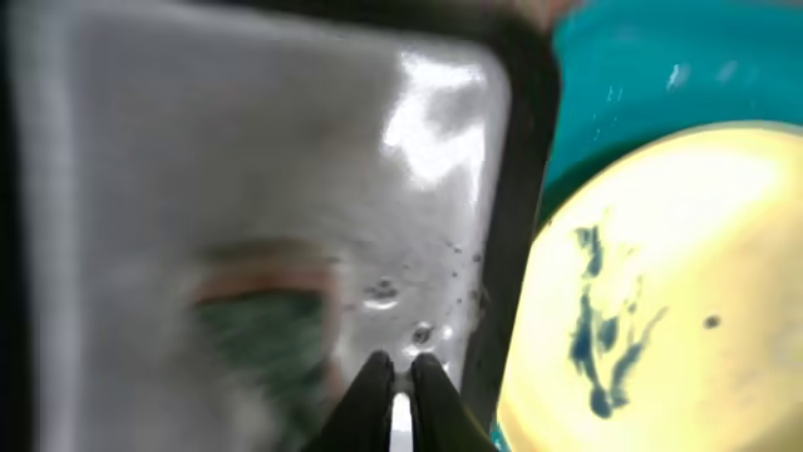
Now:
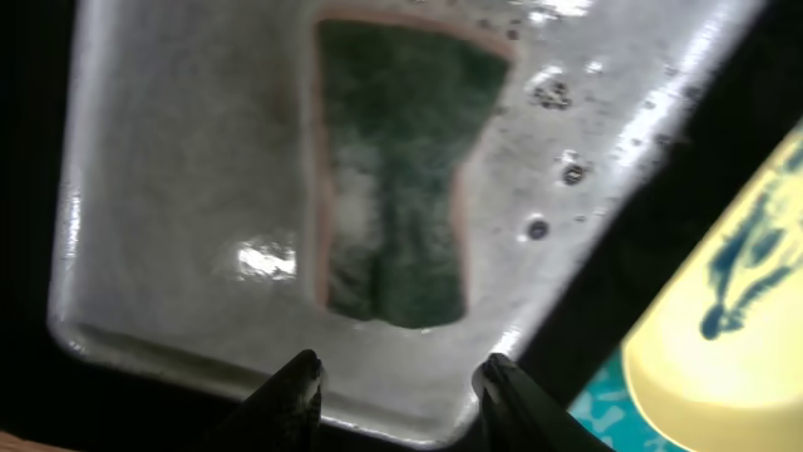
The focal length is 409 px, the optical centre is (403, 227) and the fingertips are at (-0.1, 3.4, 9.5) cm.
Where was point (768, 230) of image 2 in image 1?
[603, 321]
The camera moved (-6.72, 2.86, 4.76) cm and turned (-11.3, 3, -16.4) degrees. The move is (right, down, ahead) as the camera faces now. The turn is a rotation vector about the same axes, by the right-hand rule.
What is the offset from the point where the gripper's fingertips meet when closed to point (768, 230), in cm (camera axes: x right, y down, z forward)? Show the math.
Same point in image 1: (603, 321)
Lens distortion: small
Corrected for the turn = (603, 321) rotated by (11.3, -3, 16.4) degrees = (549, 285)
Disparity in x = 549 - 768 = -219 px
Pixels from centre = 549 - 403 = 146 px
Depth = (focal length · move right - pixels from centre · move ahead) / disparity = (409 · (-6.72) - 146 · 4.76) / (-219) = (-2748.48 - 694.96) / (-219) = -3443.44 / (-219) = 15.7 cm
Right of the camera ≈ 14.2 cm
Down from the camera ≈ 0.1 cm
From the fingertips = (right, down, depth) - fingertips = (14.2, 0.1, 15.7) - (-0.1, 3.4, 9.5) = (14.3, -3.3, 6.2) cm
Would closing now pinch that exact spot? no
